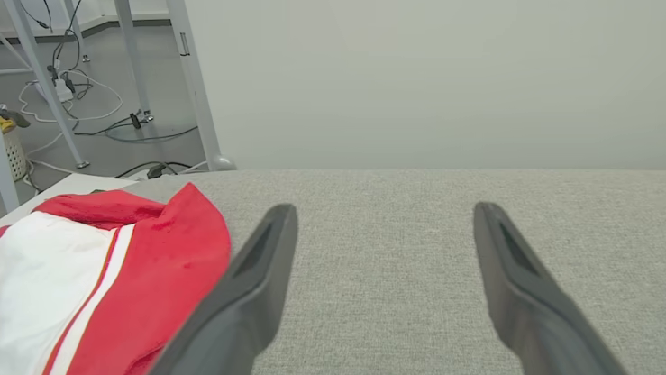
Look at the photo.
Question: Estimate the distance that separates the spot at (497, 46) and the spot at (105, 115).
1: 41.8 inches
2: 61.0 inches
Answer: 2

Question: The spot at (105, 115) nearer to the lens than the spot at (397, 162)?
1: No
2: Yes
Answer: 1

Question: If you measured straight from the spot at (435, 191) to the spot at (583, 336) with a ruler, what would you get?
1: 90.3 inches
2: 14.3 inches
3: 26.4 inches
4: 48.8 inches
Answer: 2

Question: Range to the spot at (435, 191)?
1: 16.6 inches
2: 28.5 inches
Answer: 1

